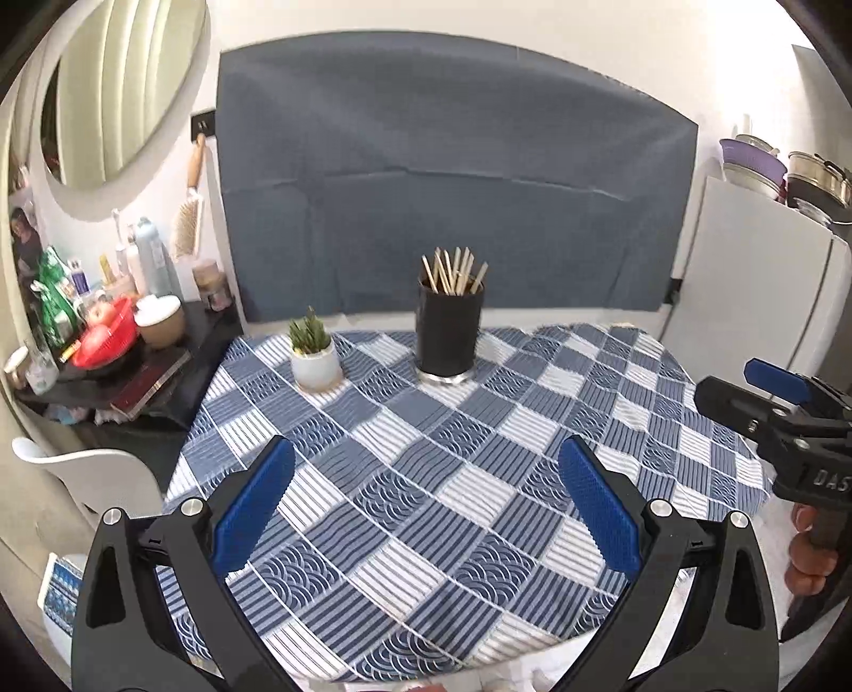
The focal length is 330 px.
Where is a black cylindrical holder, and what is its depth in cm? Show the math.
Position in the image: (448, 320)
Opposite edges: (415, 327), (477, 334)
Span in the image = √((477 - 415)² + (334 - 327)²) = 62 px
True span ≈ 9.9 cm
Distance = focal length · true span / span in the image = 330 · 9.9 / 62 = 52.7 cm
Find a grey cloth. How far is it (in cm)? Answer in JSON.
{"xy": [365, 150], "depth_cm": 52.5}
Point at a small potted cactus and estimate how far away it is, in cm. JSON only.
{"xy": [314, 361], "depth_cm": 47.5}
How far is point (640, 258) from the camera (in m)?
0.74
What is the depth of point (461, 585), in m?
0.27
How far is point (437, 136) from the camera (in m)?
0.53
